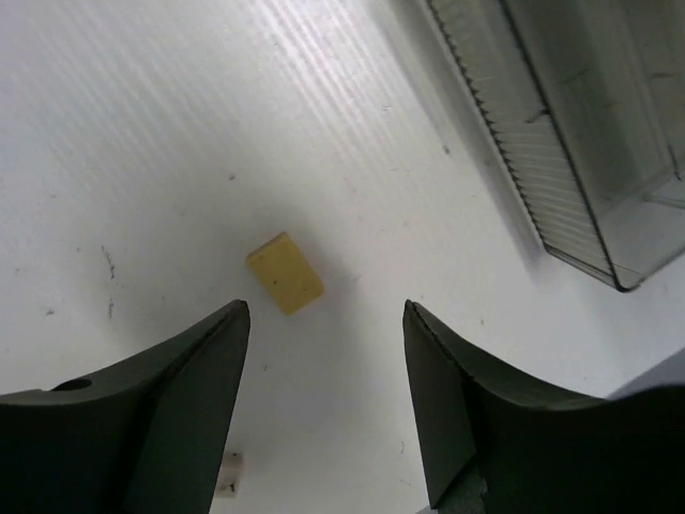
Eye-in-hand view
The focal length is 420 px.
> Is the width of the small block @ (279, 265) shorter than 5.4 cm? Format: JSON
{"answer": true}
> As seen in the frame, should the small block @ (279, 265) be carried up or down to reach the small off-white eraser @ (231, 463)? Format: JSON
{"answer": "down"}
